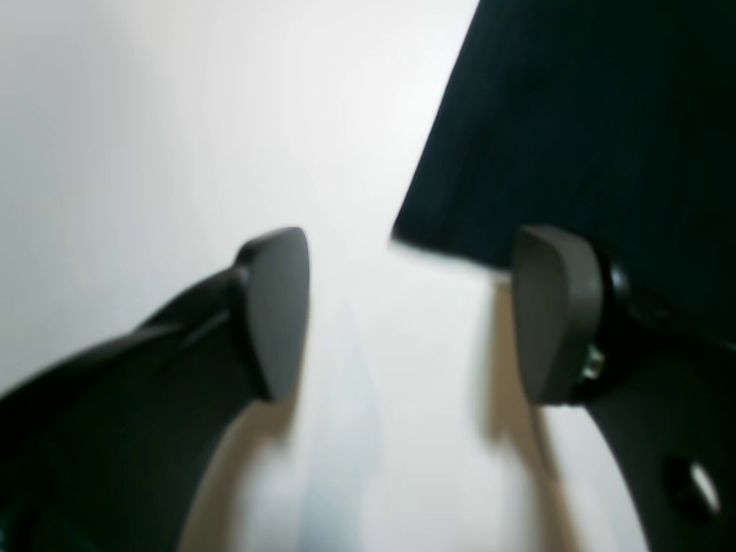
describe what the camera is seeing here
Two dark gripper fingers are over a white surface, with the corner of a flat black item, possibly cloth, at the upper right.
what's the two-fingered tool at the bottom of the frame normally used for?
Gripping and picking things up
How much distance separates the camera from point (377, 132)?
Approximately 14.4 cm.
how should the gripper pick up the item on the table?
Pinch it gently near the corner or edge between the fingers, then lift slowly.
